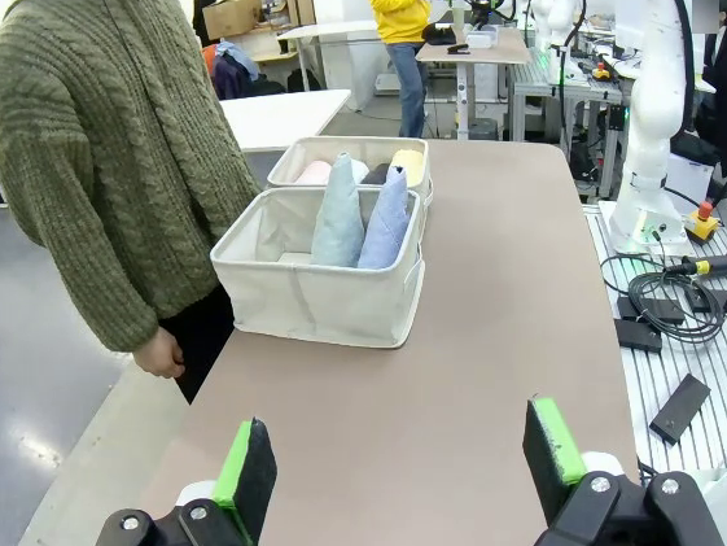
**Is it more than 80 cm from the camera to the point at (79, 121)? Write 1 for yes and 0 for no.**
0

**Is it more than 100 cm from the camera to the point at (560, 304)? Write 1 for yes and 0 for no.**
0

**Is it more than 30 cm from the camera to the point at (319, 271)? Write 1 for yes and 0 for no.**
1

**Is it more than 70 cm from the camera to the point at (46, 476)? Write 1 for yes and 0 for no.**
1

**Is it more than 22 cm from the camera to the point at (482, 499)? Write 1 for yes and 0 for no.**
1

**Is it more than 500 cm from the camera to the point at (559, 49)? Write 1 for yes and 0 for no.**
0

